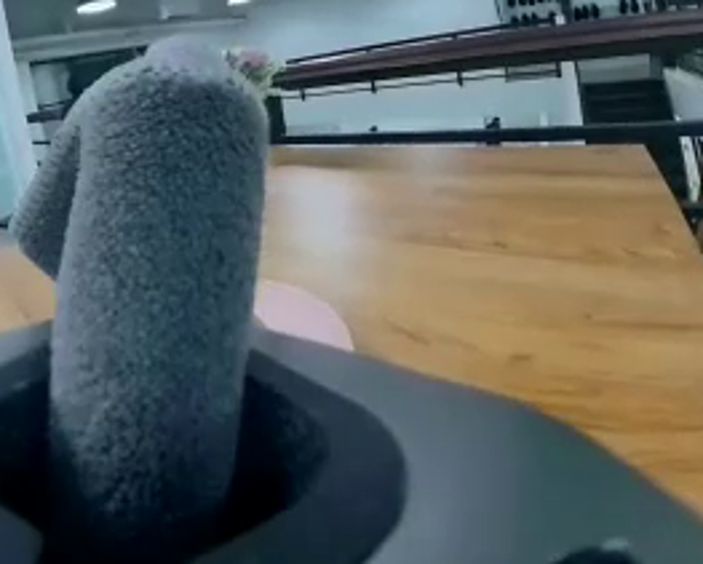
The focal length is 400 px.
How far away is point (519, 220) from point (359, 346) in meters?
0.34

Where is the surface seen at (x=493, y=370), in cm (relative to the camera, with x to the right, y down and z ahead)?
(12.5, 8.0, 40.1)

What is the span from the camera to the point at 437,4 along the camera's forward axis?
15.805 feet

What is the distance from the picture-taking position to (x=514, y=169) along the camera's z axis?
81.2cm

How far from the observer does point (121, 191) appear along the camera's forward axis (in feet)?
0.19

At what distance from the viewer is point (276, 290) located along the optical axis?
462 mm

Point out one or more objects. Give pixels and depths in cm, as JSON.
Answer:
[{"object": "cloth", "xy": [153, 271], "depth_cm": 6.2}]

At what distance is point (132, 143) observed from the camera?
58 millimetres

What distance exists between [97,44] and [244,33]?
2291mm

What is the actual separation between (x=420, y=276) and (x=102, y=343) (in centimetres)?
48.7

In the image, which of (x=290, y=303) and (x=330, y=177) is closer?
(x=290, y=303)

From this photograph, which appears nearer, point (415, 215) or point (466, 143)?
point (415, 215)

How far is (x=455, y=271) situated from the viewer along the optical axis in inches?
21.15

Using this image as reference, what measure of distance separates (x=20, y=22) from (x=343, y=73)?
4581mm

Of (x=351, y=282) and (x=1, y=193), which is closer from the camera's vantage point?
(x=351, y=282)

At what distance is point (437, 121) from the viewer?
5.50 m

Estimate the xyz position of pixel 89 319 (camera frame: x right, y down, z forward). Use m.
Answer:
(-0.042, 0.009, 0.060)

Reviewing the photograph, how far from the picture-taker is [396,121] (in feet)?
18.90
